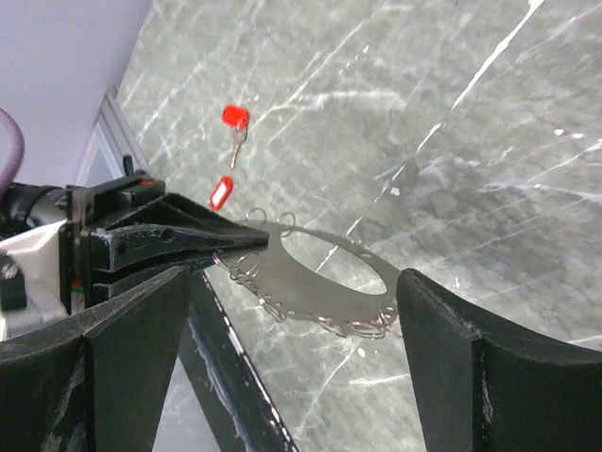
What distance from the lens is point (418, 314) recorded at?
11.9 cm

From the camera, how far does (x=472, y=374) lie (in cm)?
8.0

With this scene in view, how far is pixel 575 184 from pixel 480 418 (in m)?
0.227

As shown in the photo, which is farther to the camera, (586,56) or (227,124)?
(227,124)

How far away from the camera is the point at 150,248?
0.236 meters

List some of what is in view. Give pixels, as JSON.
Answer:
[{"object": "keyring", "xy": [331, 287]}]

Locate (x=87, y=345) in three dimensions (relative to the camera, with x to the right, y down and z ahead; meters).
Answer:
(-0.043, 0.024, 0.082)

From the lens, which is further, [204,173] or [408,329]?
[204,173]

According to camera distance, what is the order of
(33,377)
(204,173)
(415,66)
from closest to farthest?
(33,377) → (415,66) → (204,173)

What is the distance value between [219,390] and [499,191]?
0.384 meters

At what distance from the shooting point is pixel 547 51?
0.258 meters

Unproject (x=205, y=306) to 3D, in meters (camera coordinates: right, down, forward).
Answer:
(-0.119, 0.100, 0.513)

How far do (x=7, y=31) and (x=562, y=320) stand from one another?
0.738 meters

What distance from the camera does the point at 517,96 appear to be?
0.886ft

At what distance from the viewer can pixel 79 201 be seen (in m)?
0.210

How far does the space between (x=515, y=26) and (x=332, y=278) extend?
24.3cm

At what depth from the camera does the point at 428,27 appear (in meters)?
0.314

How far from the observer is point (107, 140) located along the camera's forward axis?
711mm
